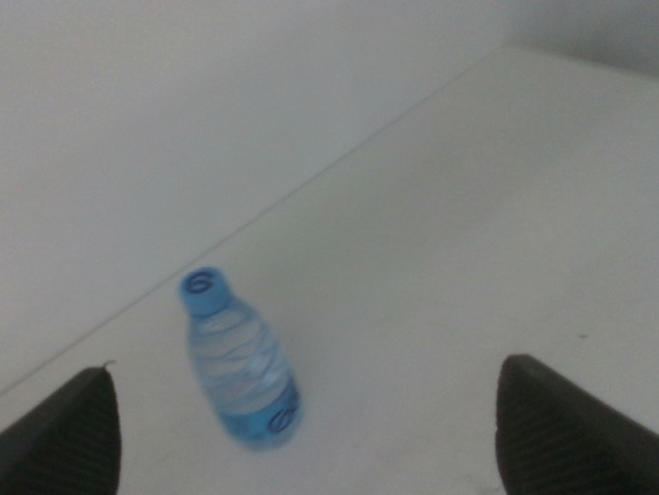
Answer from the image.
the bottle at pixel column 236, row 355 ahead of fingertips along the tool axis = 25.1 centimetres.
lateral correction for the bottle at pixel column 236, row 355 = Left.
